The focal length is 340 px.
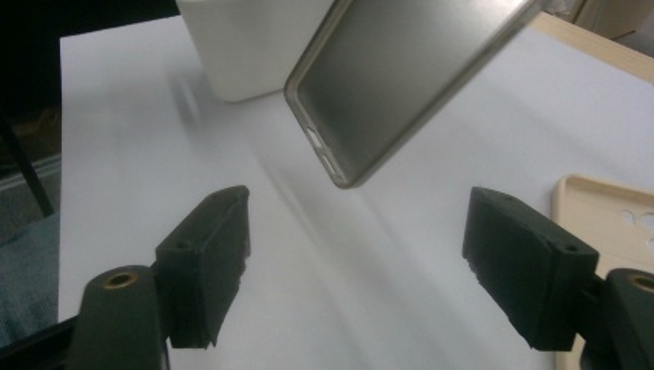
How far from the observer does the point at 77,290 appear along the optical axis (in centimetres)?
19.7

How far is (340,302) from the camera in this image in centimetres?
18.8

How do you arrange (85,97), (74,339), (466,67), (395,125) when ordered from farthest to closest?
1. (85,97)
2. (395,125)
3. (466,67)
4. (74,339)

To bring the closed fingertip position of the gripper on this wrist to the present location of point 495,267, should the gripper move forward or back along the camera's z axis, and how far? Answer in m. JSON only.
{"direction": "back", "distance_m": 0.026}

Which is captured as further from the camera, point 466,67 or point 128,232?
point 128,232

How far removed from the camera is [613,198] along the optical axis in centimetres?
22.6

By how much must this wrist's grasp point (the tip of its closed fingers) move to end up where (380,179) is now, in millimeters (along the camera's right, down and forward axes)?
(31, -10, 134)

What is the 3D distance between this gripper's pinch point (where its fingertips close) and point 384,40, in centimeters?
9.9

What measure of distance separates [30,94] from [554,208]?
55.18 inches

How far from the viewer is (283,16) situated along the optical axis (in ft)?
0.874

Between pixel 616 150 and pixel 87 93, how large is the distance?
0.468 metres

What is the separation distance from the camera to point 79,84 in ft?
1.107

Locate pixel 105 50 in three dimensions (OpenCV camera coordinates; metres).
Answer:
(-0.252, -0.154, 0.379)

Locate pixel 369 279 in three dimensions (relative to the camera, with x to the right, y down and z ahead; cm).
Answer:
(2.5, 5.6, 19.6)

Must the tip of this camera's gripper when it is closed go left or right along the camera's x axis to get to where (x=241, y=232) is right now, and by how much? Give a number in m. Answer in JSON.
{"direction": "left", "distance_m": 0.032}

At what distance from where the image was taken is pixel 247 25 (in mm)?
260

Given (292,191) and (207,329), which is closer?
(207,329)

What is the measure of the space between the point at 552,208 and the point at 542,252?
0.604 ft

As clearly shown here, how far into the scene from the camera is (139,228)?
224mm

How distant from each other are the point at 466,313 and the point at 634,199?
5.95 inches

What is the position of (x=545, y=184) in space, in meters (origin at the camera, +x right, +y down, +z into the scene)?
(0.156, 0.000, 0.238)

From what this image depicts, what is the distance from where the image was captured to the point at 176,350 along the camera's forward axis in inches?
6.86

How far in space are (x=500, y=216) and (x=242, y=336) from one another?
0.485 ft

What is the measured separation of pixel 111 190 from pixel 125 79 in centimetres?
15.3

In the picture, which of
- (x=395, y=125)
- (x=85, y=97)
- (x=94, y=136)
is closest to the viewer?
(x=395, y=125)

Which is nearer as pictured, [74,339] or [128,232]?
[74,339]

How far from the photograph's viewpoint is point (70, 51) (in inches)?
14.96
